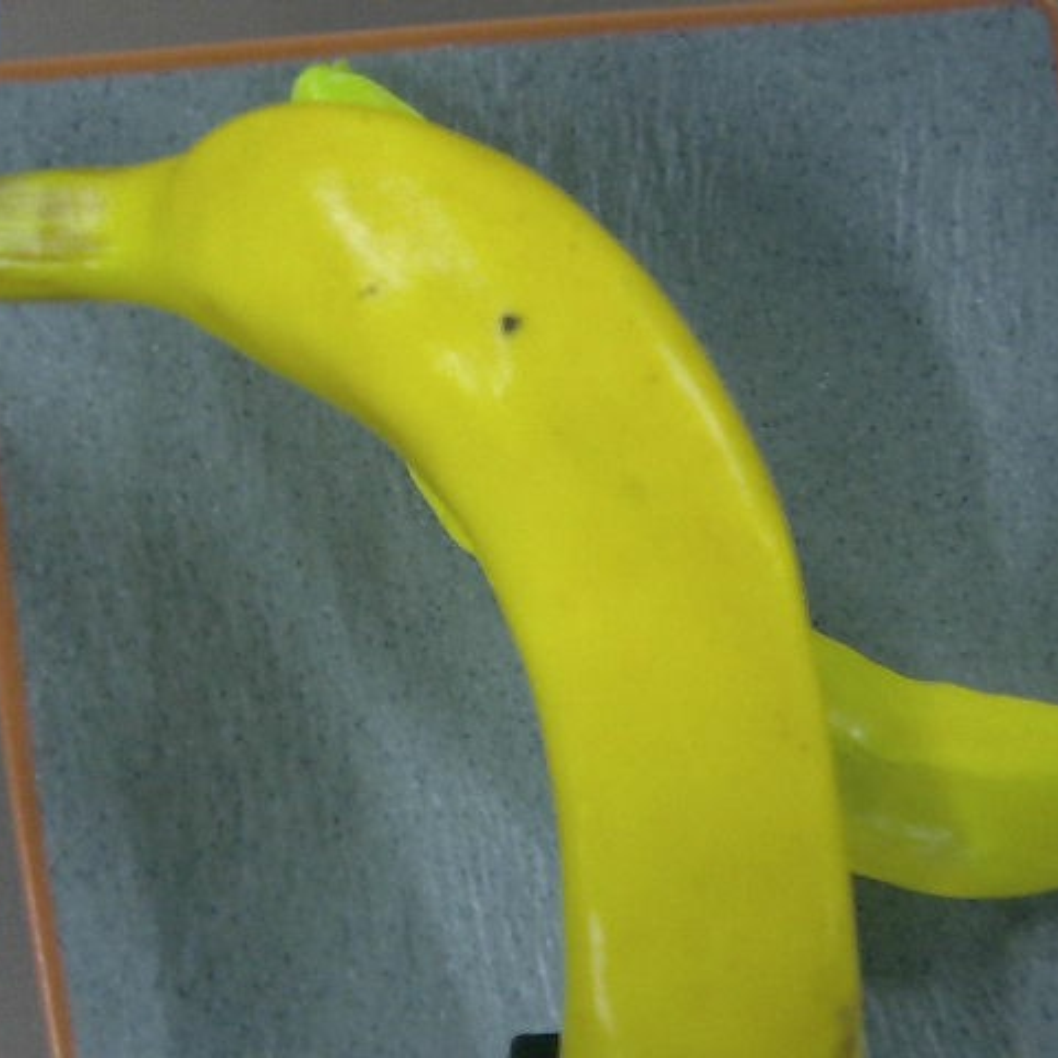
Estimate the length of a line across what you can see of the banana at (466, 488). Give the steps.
True size ≈ 13.0 cm
Edges: (194, 149), (858, 978)
Apparent size = √((858 − 194)² + (978 − 149)²) = 1062 px
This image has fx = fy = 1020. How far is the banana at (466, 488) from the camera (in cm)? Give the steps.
Distance = focal length × true size / apparent size = 1020 × 13.0 / 1062 = 12.5 cm
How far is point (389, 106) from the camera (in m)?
0.18
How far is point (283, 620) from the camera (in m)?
0.19
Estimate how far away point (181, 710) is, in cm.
18.4
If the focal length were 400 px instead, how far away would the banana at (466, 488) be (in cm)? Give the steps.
Distance = focal length × true size / apparent size = 400 × 13.0 / 1062 = 4.9 cm
